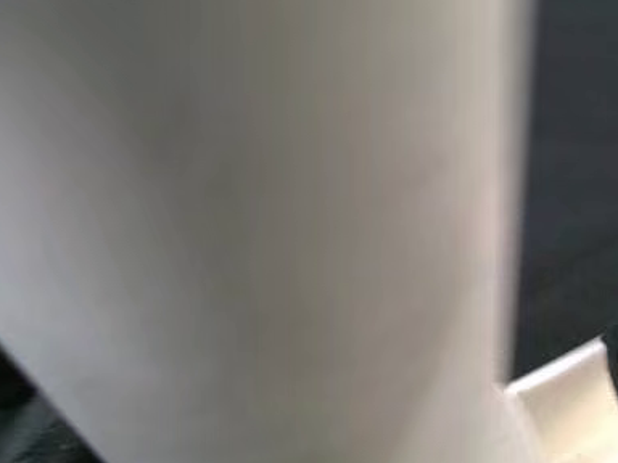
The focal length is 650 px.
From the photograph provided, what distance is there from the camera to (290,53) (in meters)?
0.044

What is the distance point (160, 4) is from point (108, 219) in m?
0.016

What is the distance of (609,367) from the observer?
9.1 centimetres

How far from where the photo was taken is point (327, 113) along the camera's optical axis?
46 millimetres

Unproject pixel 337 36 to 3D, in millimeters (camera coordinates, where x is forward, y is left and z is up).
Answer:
(44, -2, 13)

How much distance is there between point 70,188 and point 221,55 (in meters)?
0.014

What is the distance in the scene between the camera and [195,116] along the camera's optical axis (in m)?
0.044

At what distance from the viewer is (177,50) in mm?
42

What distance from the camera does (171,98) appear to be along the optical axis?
0.044 metres

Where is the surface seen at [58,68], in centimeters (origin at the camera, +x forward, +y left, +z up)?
(4.2, 1.6, 1.0)

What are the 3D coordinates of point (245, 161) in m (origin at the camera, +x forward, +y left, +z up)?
(0.046, 0.004, 0.005)

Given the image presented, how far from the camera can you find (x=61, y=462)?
0.211 feet

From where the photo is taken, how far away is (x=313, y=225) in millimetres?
49

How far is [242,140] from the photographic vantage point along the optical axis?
0.149ft
